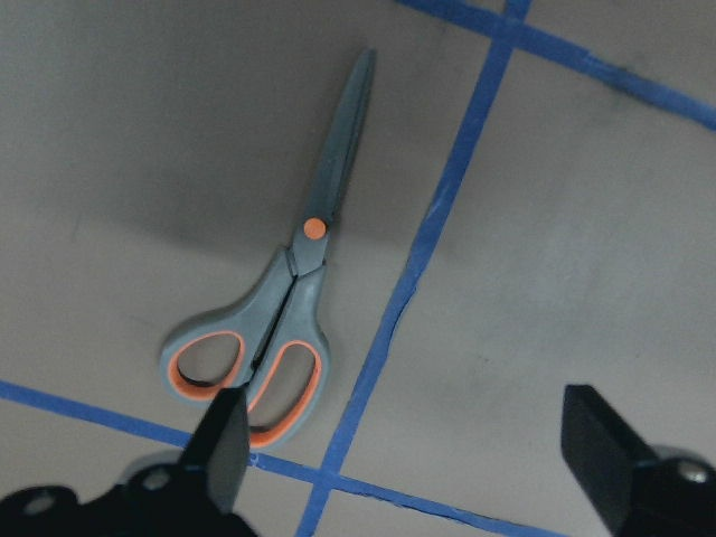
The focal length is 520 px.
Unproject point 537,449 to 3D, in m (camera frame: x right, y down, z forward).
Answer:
(0.093, 0.097, 0.275)

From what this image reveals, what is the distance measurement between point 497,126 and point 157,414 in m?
0.213

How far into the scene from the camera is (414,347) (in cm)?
25.8

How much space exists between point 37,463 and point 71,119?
6.83 inches

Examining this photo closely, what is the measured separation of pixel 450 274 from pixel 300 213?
77 millimetres

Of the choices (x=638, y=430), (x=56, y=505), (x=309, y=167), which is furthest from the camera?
(x=638, y=430)

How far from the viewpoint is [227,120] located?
230mm

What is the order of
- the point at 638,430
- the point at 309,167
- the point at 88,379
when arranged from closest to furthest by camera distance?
the point at 309,167, the point at 88,379, the point at 638,430

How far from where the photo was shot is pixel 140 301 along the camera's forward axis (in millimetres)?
245

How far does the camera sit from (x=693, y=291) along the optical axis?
251 mm

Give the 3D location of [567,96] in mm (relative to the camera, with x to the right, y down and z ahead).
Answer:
(89, -75, 226)

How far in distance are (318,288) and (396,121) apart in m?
0.083

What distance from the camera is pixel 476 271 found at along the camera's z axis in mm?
247

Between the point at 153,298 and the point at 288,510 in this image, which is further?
the point at 288,510

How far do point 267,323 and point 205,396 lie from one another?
0.160 feet

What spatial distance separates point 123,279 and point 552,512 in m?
0.254

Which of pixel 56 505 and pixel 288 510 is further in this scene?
pixel 288 510

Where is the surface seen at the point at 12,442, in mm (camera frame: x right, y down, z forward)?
(-176, 88, 259)

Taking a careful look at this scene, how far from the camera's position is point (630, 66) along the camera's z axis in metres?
0.223

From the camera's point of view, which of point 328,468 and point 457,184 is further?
point 328,468

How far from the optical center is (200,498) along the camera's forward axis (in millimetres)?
95

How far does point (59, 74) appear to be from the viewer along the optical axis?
21.8cm

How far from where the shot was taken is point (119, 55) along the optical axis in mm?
219
